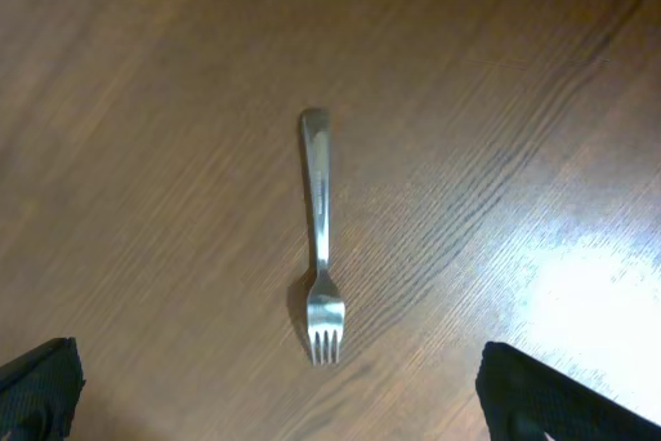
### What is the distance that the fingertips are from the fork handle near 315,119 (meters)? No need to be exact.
0.23 meters

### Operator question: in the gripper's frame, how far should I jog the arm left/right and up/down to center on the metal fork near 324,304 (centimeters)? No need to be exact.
right 3 centimeters, then down 12 centimeters

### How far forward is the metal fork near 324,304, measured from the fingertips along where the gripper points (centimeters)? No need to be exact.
17 centimeters

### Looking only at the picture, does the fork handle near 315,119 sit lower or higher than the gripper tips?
higher

